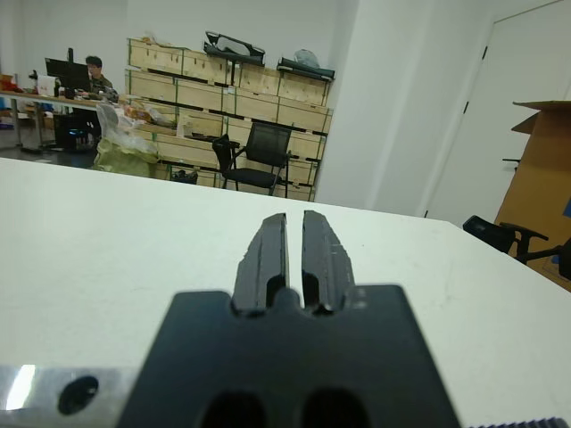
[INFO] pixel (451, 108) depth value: 2263 mm
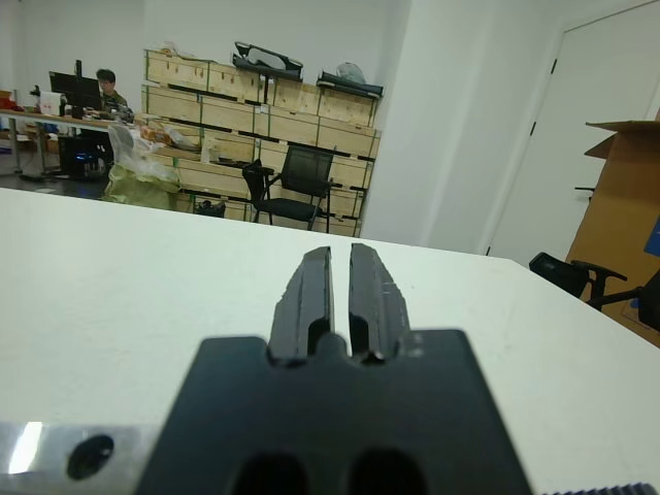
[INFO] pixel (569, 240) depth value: 1792 mm
